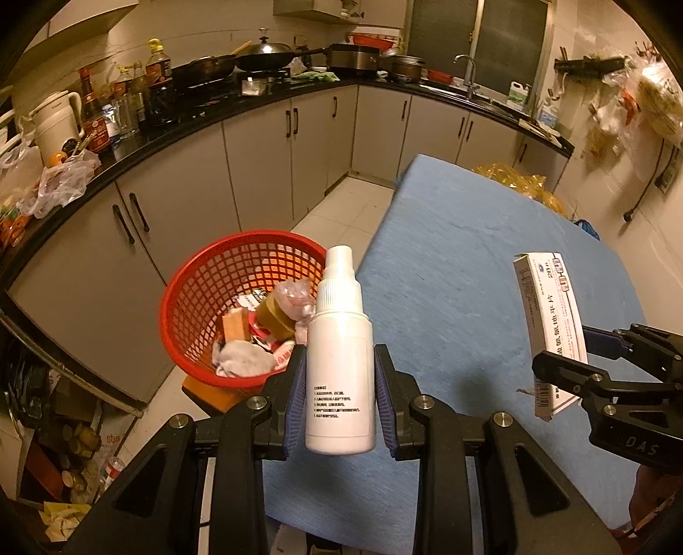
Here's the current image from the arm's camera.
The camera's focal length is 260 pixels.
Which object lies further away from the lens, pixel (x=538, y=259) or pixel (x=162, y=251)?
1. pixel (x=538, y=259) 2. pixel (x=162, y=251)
2

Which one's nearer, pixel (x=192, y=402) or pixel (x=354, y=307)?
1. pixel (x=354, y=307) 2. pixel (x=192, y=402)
1

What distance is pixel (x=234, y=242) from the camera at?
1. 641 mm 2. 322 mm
2

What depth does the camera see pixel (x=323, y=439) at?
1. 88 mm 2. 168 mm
1

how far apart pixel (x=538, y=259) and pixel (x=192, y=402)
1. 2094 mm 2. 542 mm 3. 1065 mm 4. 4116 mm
3

